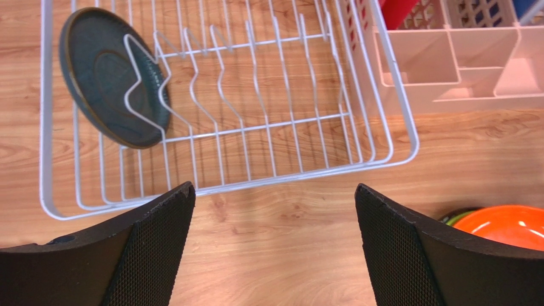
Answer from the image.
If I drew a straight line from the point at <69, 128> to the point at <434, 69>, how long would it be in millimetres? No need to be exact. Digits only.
446
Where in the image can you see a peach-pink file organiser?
<447, 70>
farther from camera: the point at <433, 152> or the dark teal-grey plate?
point at <433, 152>
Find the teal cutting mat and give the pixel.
not in view
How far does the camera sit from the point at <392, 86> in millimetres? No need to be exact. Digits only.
274
